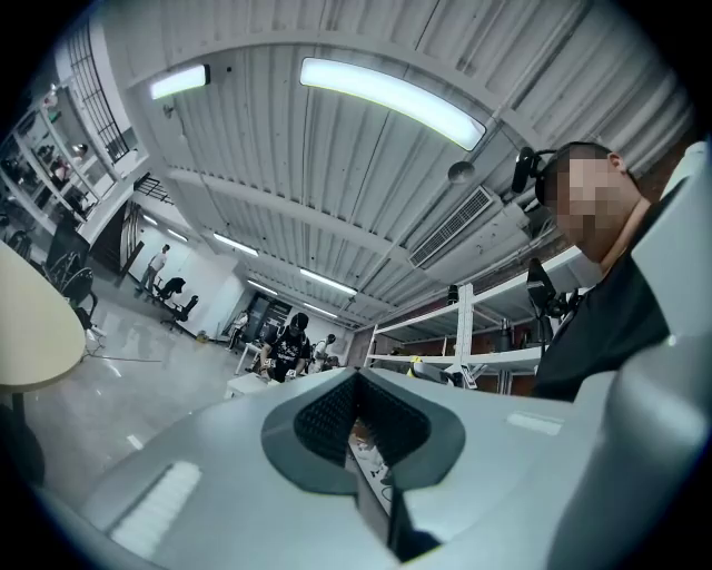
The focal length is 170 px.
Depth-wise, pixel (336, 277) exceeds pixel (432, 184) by 2.48 m.
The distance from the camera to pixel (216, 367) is 2.92 m.
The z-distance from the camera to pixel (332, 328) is 5.35 m.
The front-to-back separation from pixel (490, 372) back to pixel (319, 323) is 4.08 m.
